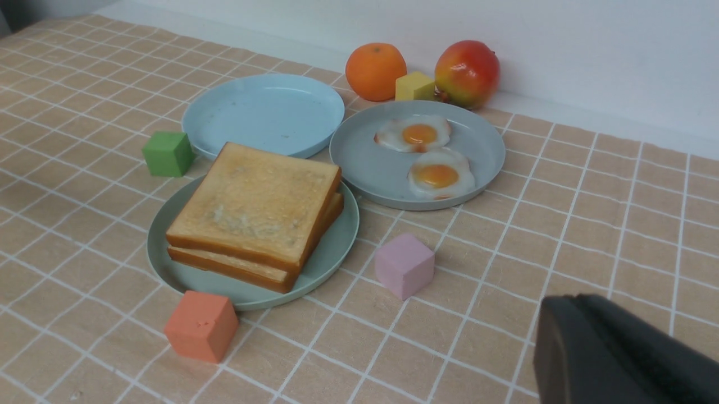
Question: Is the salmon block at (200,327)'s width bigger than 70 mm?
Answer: No.

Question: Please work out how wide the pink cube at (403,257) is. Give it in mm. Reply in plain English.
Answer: The true width of the pink cube at (403,257) is 48 mm.

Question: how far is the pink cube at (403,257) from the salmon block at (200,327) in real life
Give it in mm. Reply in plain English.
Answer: The vector from the salmon block at (200,327) to the pink cube at (403,257) has a length of 159 mm.

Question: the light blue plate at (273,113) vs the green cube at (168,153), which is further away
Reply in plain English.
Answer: Between the green cube at (168,153) and the light blue plate at (273,113), the one that lies farther from the camera is the light blue plate.

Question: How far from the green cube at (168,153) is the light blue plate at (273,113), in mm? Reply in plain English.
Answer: As the crow flies, the light blue plate at (273,113) to the green cube at (168,153) is 148 mm.

